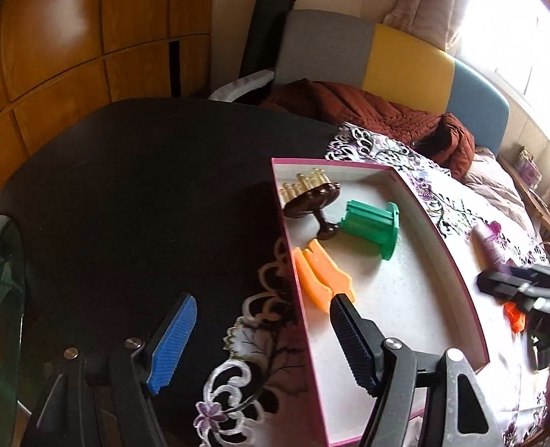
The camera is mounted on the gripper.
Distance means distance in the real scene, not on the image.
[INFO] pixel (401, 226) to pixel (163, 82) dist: 112.5 centimetres
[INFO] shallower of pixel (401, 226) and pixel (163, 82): Pixel (401, 226)
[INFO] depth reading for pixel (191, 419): 11.4 centimetres
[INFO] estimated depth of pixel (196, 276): 19.7 centimetres
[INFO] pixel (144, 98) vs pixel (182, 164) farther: Pixel (144, 98)
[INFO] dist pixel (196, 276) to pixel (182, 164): 18.6 centimetres
